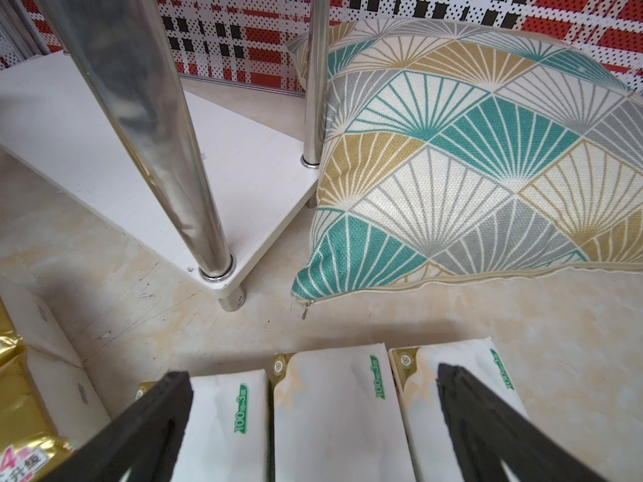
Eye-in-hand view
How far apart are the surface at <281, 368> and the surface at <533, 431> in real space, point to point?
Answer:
0.162m
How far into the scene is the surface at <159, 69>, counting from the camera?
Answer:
0.110m
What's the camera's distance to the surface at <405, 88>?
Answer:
0.225m
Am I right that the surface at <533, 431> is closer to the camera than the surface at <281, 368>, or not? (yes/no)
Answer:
yes
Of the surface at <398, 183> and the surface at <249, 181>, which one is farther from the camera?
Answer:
the surface at <249, 181>
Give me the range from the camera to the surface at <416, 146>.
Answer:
0.199m
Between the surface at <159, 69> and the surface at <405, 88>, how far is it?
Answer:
0.187m
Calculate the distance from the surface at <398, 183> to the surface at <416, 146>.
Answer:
0.031m
